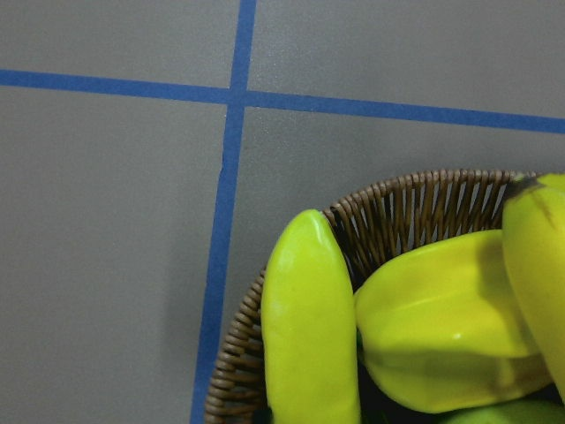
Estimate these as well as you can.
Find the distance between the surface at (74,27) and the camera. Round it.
about 0.25 metres
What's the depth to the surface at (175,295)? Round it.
about 0.21 metres
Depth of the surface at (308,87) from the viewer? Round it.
about 0.24 metres
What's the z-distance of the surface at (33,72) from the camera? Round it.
about 0.24 metres
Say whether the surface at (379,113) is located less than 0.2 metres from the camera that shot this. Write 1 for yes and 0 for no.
0
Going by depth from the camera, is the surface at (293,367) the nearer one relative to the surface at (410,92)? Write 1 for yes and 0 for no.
1
